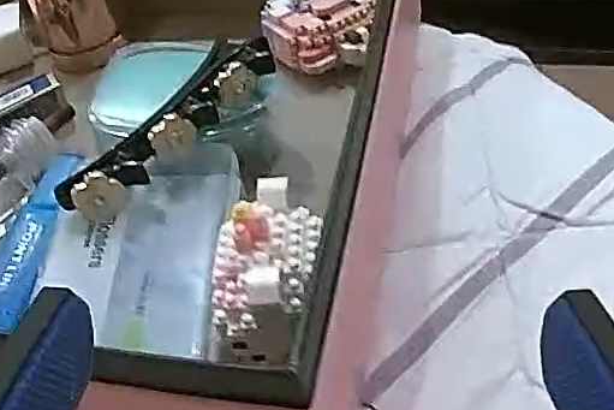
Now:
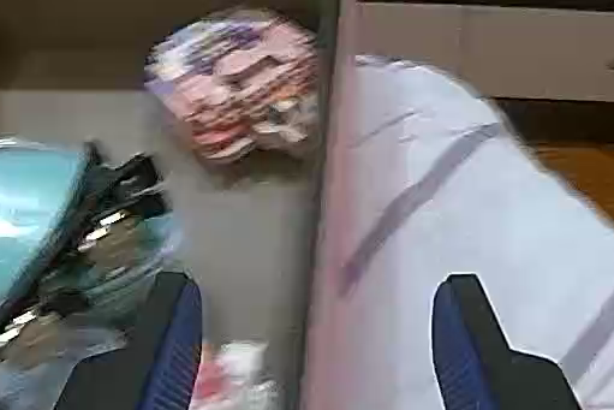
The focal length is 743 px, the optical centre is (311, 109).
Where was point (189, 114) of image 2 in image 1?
[292, 37]
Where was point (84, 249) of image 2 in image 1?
[215, 85]
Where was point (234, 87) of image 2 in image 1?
[325, 18]
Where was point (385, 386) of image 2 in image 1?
[429, 213]
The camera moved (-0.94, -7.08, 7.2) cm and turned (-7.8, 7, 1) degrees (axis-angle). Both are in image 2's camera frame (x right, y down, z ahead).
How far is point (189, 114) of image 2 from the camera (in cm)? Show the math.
In image 1: (292, 37)
Lens distortion: small
With the camera's turn undone = (292, 37) rotated by (7.8, -7, -1) degrees = (197, -67)
Disparity in y = -67 − 114 = -181 px
Pixels from centre = -67 − 109 = -176 px
Depth = (focal length × move down − pixels from centre × move ahead) / disparity = (743 × (-7.08) − (-176) × 7.2) / (-181) = (-5260.44 − (-1267.2)) / (-181) = -3993.24 / (-181) = 22.1 cm
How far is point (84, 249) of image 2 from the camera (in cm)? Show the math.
In image 1: (215, 85)
Lens distortion: too large to triangulate
Depth ≈ 16.0 cm
